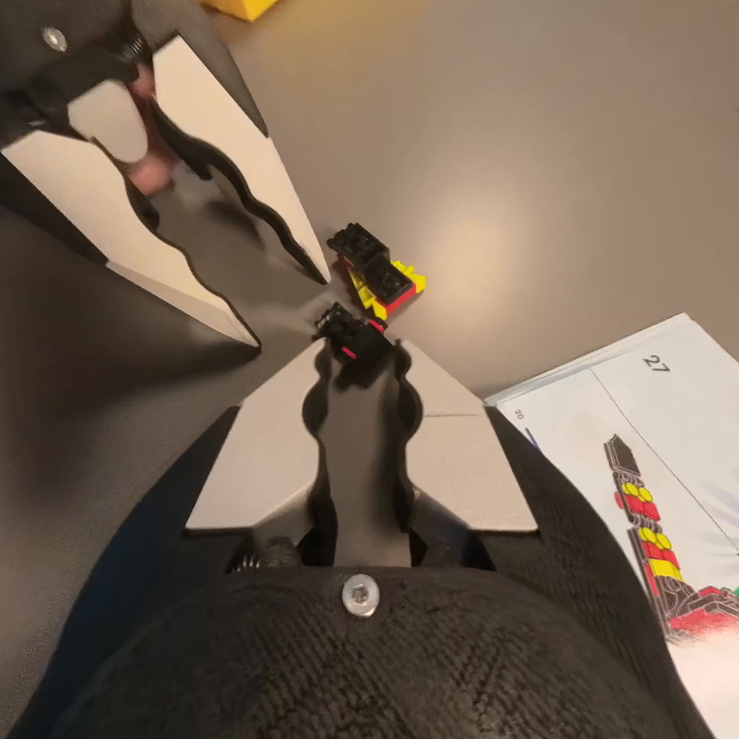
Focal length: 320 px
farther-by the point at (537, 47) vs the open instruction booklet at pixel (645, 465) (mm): 89
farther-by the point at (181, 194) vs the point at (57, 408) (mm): 39
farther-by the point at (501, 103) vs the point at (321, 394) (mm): 97
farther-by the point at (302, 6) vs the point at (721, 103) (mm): 60
